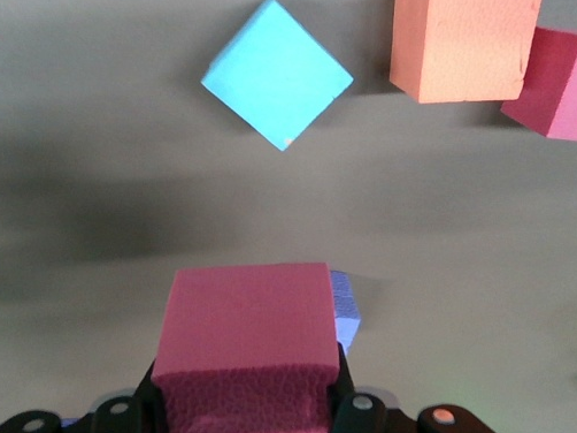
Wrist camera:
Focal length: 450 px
**Check if the spot at pixel (24, 67) is closer to camera than the red block @ (246, 341).
(A) No
(B) Yes**
A

**What distance is there between the spot at pixel (164, 274) and the spot at pixel (316, 203)?
(A) 7.1cm
(B) 14.0cm
(C) 10.0cm
(D) 5.0cm**
B

**Please compute the straight-line distance between the spot at pixel (175, 1) and the red block @ (246, 341).
(A) 2.2cm
(B) 10.3cm
(C) 22.5cm
(D) 4.7cm**
C

**Please tell me the depth of the spot at pixel (59, 318) as seen from the camera.
(A) 73.9cm
(B) 38.9cm**
B

**I'd like the distance from the camera to the spot at pixel (175, 1).
(A) 26.9cm
(B) 14.2cm**
A

